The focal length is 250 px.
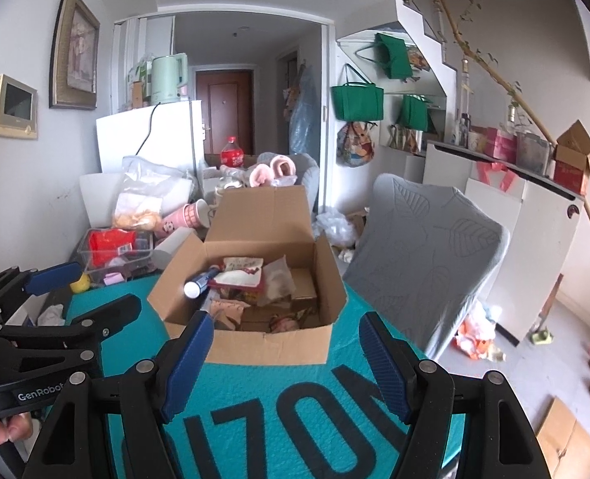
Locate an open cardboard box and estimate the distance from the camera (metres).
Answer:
(267,346), 0.322 metres

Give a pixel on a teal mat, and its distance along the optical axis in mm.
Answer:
(274,409), 282 mm

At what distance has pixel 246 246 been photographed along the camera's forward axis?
0.517 metres

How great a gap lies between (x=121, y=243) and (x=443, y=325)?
0.807 m

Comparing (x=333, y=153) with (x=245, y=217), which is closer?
(x=245, y=217)

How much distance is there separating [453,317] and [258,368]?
42.5 cm

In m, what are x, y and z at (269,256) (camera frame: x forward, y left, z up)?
(0.529, 0.054, -0.035)

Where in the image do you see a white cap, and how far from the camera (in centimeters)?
[191,290], 39.3 centimeters

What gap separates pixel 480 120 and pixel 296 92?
5.674ft

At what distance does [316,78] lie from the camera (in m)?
1.916

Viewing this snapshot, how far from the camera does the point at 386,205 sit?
69.0 cm

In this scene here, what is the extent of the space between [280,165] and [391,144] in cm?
199.9

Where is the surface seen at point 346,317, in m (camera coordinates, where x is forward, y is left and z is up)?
(0.448, -0.096, -0.144)

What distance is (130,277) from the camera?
0.544 metres

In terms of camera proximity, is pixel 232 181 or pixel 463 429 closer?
pixel 463 429

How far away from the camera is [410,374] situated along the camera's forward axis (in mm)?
75

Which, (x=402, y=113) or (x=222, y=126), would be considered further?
(x=222, y=126)

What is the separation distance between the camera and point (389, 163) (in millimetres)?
2210

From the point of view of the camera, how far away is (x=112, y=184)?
0.564 meters

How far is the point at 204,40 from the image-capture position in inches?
76.03

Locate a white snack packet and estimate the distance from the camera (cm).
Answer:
[238, 272], 45.0 cm
